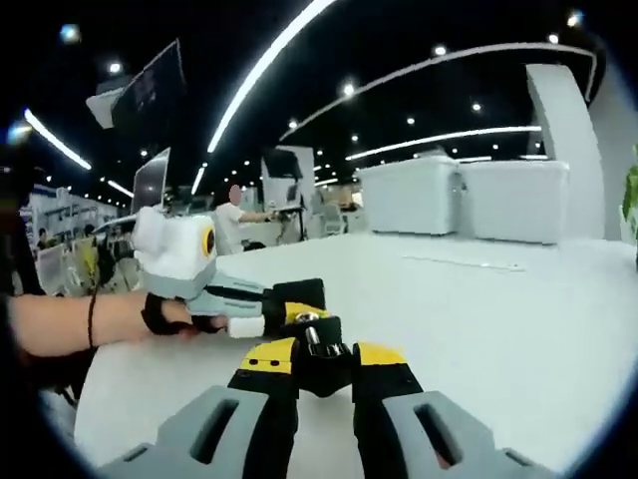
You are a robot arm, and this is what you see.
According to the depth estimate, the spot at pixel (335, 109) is 351 centimeters from the camera.
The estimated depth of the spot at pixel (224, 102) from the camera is 238 centimeters.
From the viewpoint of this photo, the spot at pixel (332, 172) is 488 centimeters away.
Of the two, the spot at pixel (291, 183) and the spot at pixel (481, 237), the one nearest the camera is the spot at pixel (481, 237).
